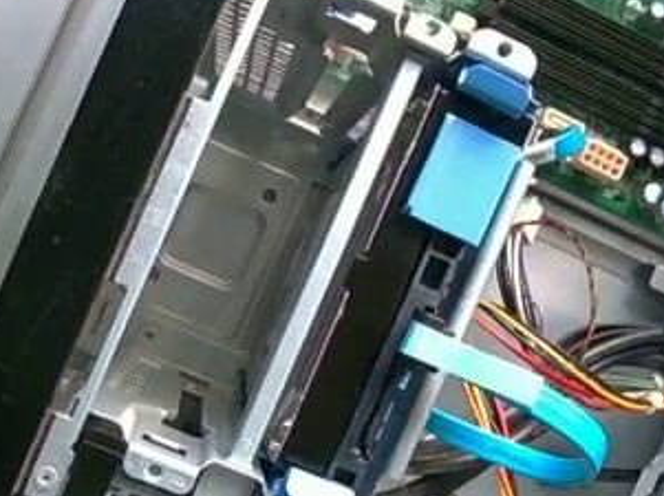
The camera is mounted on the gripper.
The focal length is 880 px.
Query: What's the depth to the disk at <365, 327>?
a: 0.02m b: 0.21m c: 0.05m d: 0.10m
Result: b
Query: I want to know how far point <475, 212> is from the camera.
a: 0.31m b: 0.21m
Result: b
Query: what depth is point <658, 98> at
a: 0.36m b: 0.23m c: 0.15m
Result: a
Query: distance from camera to point <594, 177>?
a: 0.36m b: 0.12m c: 0.21m
Result: a
Query: Camera-to-point <334, 58> range?
a: 0.26m b: 1.26m c: 0.44m d: 0.74m
Result: a
Query: Find out if point <157, 80> is farther than 0.09m from the camera
a: Yes b: No
Result: a
Query: What's the camera depth reading for point <237, 384>?
a: 0.35m b: 0.69m
Result: a
